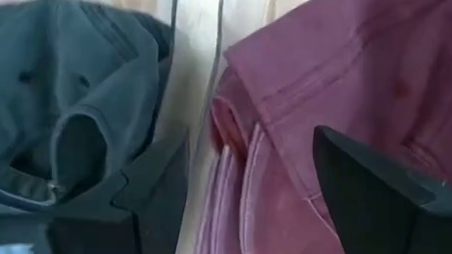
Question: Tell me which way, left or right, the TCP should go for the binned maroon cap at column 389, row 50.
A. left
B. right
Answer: B. right

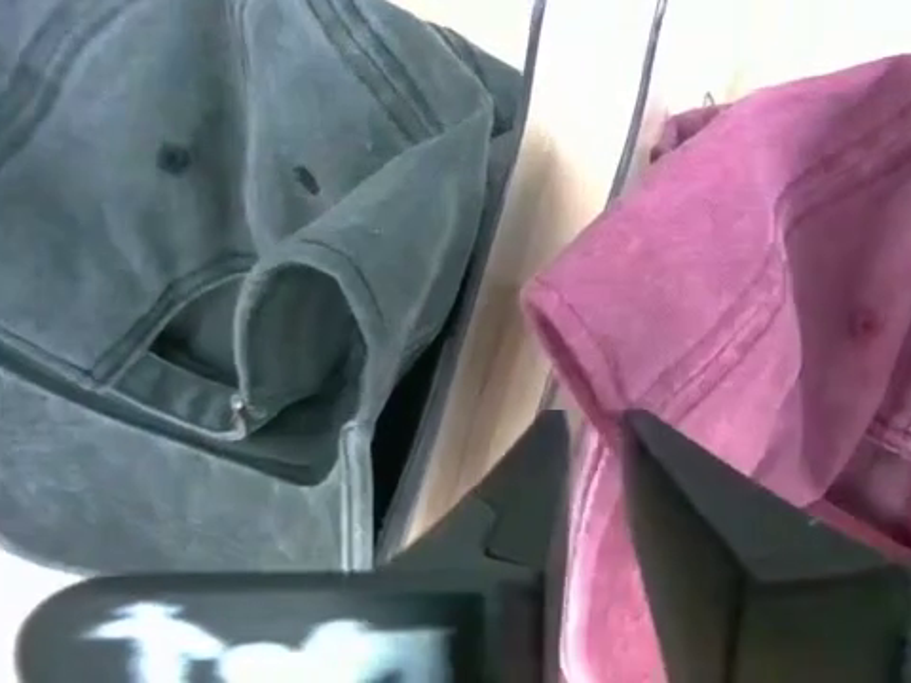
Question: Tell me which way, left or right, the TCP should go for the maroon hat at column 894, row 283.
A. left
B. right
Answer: B. right

